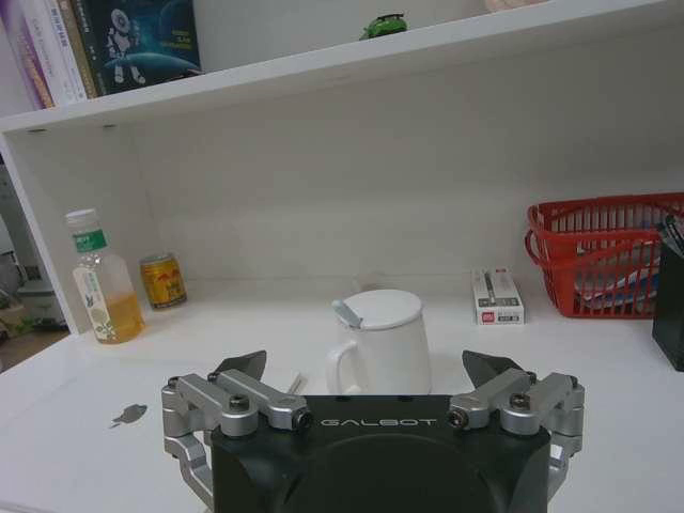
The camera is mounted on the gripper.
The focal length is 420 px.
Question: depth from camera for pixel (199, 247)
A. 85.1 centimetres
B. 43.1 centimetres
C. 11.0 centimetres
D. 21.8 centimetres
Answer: A

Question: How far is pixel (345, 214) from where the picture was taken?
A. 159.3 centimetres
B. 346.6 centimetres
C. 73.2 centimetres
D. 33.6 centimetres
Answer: C

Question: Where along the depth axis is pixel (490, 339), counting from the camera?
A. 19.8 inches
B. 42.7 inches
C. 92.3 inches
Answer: A

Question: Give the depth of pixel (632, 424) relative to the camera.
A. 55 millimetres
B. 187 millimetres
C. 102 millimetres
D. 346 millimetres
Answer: D

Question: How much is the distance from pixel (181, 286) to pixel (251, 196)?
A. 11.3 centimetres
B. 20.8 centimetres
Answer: B

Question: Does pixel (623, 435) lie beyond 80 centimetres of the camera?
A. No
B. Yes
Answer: A

